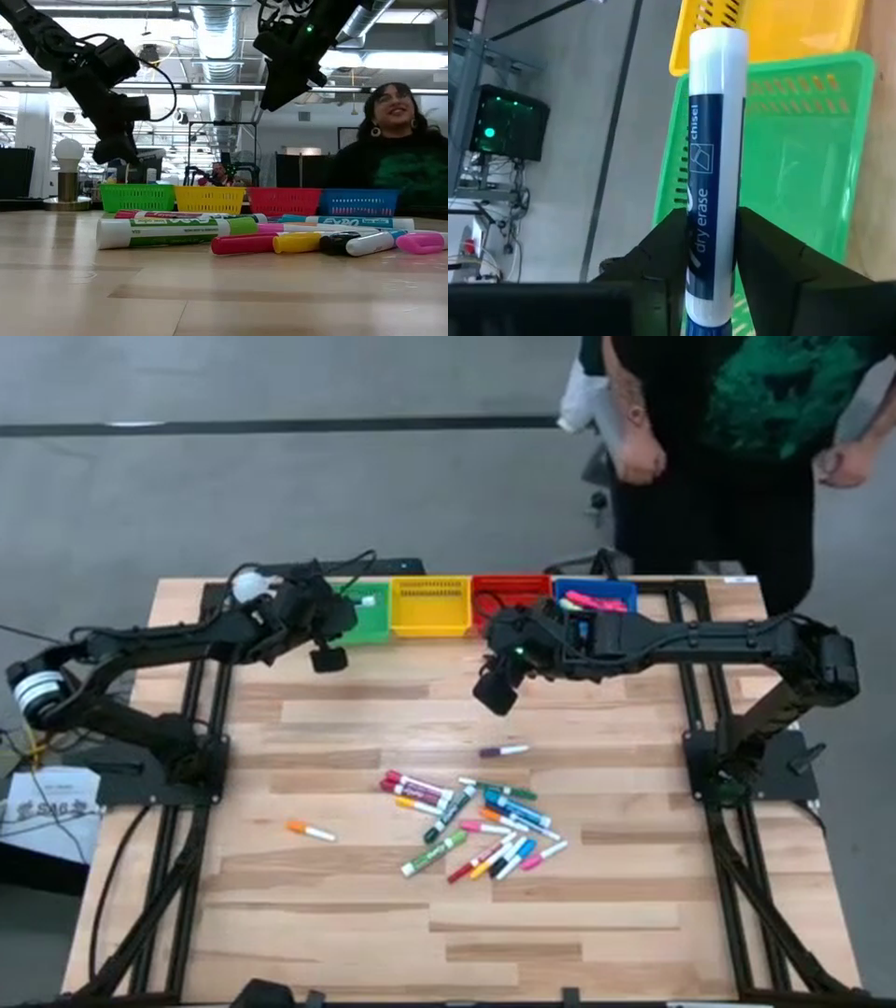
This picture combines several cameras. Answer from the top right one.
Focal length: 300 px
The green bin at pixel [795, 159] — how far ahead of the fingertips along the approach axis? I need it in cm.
~9cm
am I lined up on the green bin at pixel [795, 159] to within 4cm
no
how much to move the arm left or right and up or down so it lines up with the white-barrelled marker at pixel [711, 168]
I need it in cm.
left: 0cm / up: 3cm
